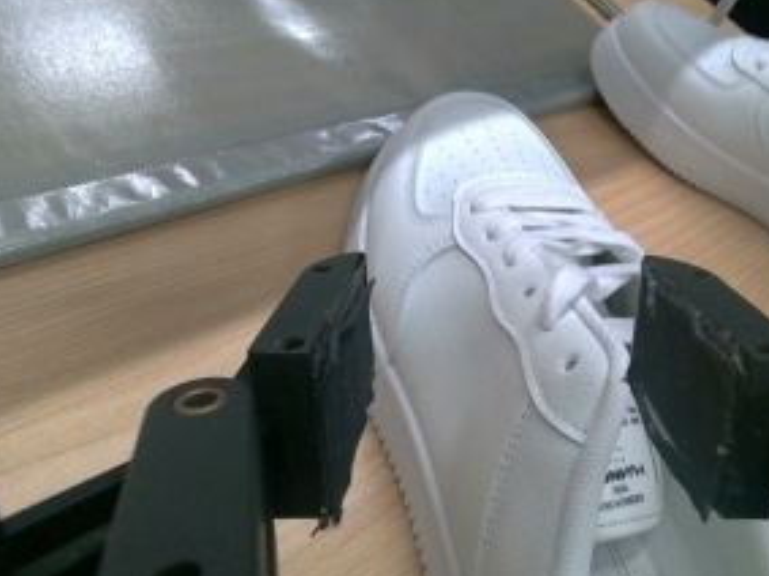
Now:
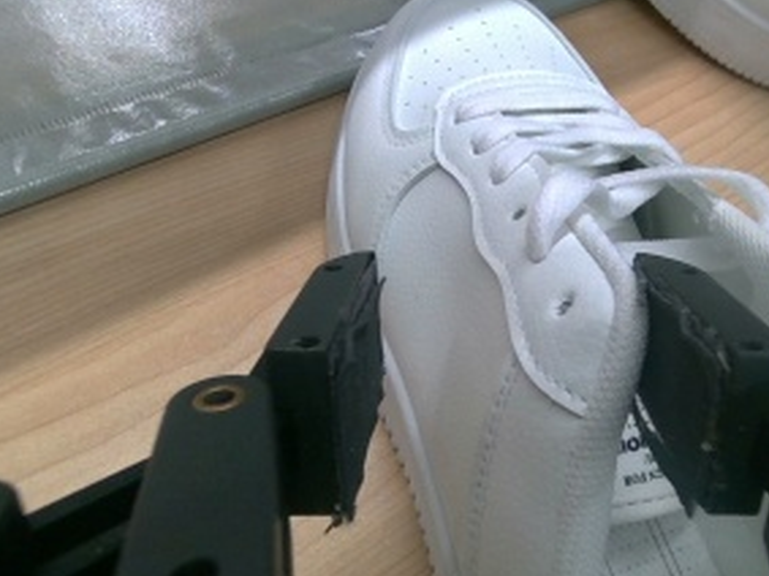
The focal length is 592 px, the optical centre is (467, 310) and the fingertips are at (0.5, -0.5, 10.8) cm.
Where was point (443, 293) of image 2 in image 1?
[462, 349]
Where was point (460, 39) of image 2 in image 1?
[470, 141]
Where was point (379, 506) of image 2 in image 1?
[380, 530]
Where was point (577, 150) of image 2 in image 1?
[568, 244]
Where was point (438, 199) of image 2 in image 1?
[457, 273]
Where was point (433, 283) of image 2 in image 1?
[453, 341]
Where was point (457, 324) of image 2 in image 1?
[476, 375]
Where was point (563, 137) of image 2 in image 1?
[558, 232]
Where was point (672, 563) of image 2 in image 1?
out of view
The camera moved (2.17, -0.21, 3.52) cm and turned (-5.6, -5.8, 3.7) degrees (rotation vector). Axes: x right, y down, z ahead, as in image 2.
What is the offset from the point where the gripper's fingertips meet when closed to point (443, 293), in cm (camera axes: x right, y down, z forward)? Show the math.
Same point in image 1: (462, 349)
Lens distortion: small
Corrected for the turn = (462, 349) rotated by (5.6, 5.8, -3.7) degrees = (523, 289)
Parallax in x = 523 - 443 = 80 px
Pixels from centre = 523 - 467 = 56 px
Depth = (focal length * move right - pixels from centre * move ahead) / parallax = (592 * 2.17 - 56 * 3.52) / 80 = (1284.64 - 197.12) / 80 = 1087.52 / 80 = 13.6 cm
Right of the camera = (x - centre x) * depth / focal length = (443 - 467) * 13.6 / 592 = -0.6 cm
Down from the camera = (y - centre y) * depth / focal length = (293 - 310) * 13.6 / 592 = -0.4 cm
From the fingertips = (right, down, depth) - fingertips = (-0.6, -0.4, 13.6) - (0.5, -0.5, 10.8) = (-1.1, 0.1, 2.8) cm
Between the fingers? no
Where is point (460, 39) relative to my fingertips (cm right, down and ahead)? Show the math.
Same point in image 1: (470, 141)
Lens distortion: small
Corrected for the turn = (470, 141) rotated by (5.6, 5.8, -3.7) degrees = (518, 74)
Parallax in x = 518 - 460 = 58 px
Pixels from centre = 518 - 467 = 51 px
Depth = (focal length * move right - pixels from centre * move ahead) / parallax = (592 * 2.17 - 51 * 3.52) / 58 = (1284.64 - 179.52) / 58 = 1105.12 / 58 = 19.1 cm
Right of the camera = (x - centre x) * depth / focal length = (460 - 467) * 19.1 / 592 = -0.2 cm
Down from the camera = (y - centre y) * depth / focal length = (39 - 310) * 19.1 / 592 = -8.7 cm
From the fingertips = (right, down, depth) - fingertips = (-0.2, -8.7, 19.1) - (0.5, -0.5, 10.8) = (-0.7, -8.2, 8.3) cm
Between the fingers? no
